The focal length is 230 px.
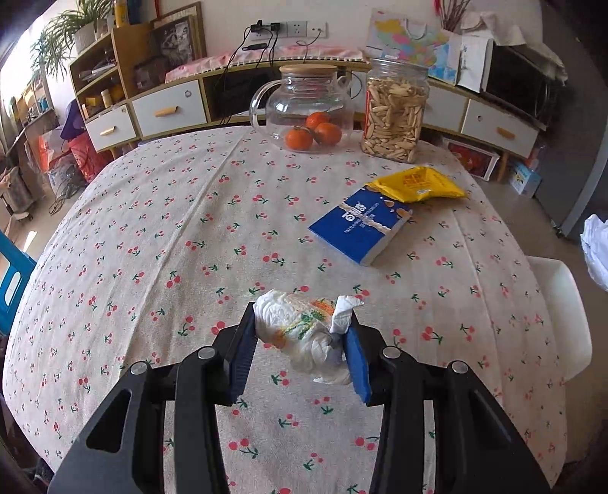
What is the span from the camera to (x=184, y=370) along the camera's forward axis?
0.209 feet

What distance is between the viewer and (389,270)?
7.46 inches

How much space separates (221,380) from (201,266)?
5.82 inches

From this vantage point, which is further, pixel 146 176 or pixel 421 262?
pixel 146 176

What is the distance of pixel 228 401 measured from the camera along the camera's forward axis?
0.061 meters

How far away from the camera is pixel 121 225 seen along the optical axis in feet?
0.781

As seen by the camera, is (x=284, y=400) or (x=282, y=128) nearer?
(x=284, y=400)

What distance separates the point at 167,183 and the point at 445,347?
37.1 centimetres

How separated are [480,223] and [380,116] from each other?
7.53 inches

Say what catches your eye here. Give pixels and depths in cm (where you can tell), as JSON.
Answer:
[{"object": "blue box", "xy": [361, 224], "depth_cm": 19.9}, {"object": "table", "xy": [152, 228], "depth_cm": 22.9}, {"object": "glass pot", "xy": [304, 110]}, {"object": "crumpled tissue", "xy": [304, 334], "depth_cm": 9.5}, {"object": "yellow packet", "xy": [418, 184], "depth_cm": 25.0}]

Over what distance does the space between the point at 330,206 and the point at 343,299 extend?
160 mm

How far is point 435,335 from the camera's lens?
148 millimetres

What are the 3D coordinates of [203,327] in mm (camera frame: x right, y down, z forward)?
(-73, 58, 161)

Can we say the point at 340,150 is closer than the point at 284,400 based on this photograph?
No

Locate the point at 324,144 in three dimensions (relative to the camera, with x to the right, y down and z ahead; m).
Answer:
(0.037, -0.158, 0.318)

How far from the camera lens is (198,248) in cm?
20.8

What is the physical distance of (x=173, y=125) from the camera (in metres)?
0.794

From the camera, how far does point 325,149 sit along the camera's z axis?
0.320 metres
